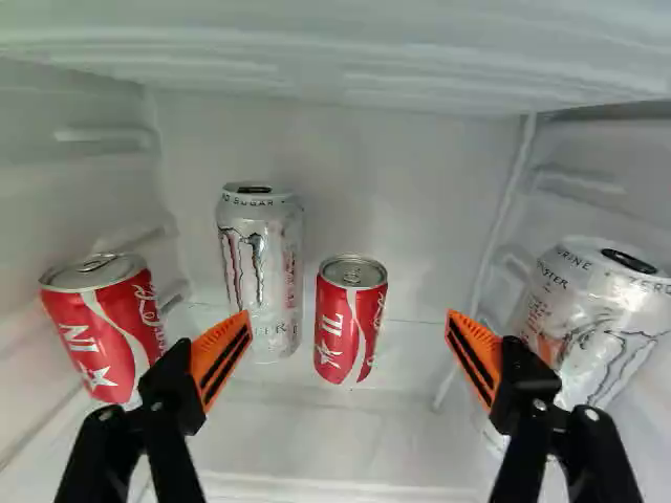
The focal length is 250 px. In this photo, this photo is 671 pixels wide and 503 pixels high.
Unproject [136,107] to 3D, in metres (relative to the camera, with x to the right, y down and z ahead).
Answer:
(-0.188, -0.140, 0.219)

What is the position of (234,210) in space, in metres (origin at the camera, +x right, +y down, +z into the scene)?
(-0.077, -0.036, 0.171)

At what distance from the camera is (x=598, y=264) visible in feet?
0.385

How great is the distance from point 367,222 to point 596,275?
0.634 ft

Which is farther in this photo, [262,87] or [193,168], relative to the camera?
[193,168]

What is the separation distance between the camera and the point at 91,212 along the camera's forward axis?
0.191 meters

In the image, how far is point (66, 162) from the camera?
0.168m

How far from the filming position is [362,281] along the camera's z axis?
18.7cm

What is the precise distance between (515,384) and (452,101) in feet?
0.571

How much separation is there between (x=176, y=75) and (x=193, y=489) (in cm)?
22.3

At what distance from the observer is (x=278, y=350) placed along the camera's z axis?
0.743 feet

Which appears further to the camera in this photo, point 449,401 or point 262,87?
point 449,401

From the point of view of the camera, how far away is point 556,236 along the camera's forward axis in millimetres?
218

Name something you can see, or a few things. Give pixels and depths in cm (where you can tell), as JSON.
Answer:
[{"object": "taller silver can", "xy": [260, 272], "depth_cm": 18.7}, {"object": "ledge", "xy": [316, 63]}, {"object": "small red can", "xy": [351, 320], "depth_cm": 18.7}]

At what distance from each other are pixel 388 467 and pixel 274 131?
1.329 ft

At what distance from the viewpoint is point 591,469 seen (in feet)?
0.267

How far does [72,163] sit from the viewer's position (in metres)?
0.173

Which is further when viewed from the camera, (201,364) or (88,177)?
(88,177)
